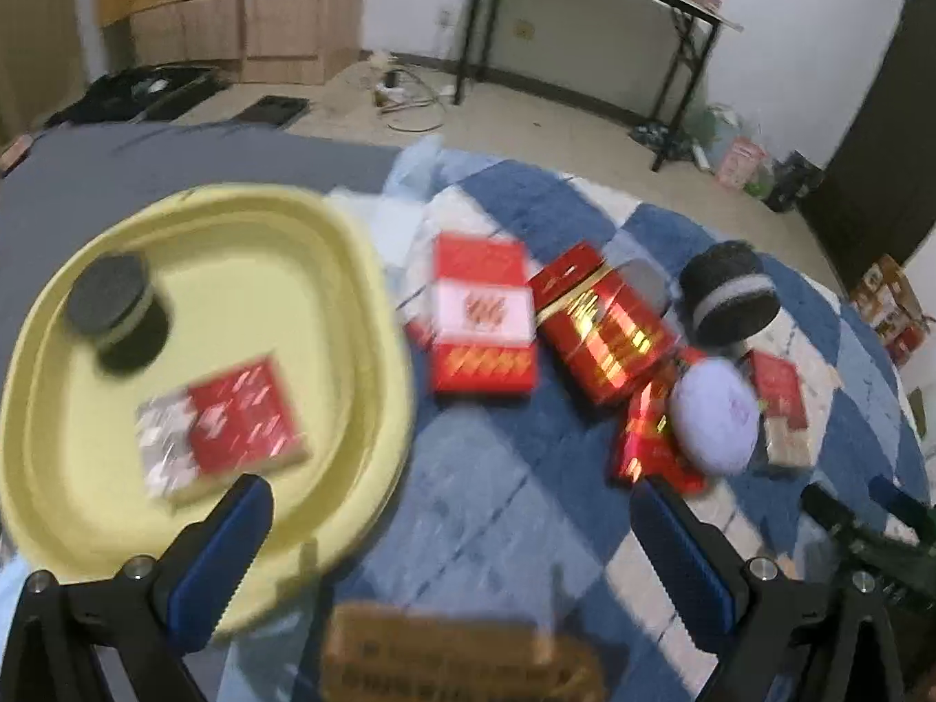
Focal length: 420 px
| straight-line distance the red-and-gold box at 600,327 to the yellow tray at 256,271 | 22.2cm. |
| distant one of the yellow tray, the red-and-gold box at 600,327 | The yellow tray. |
| width of the red-and-white box at 482,303 | 5.6cm. |
| the red-and-white box at 482,303 range from camera | 22.9cm. |
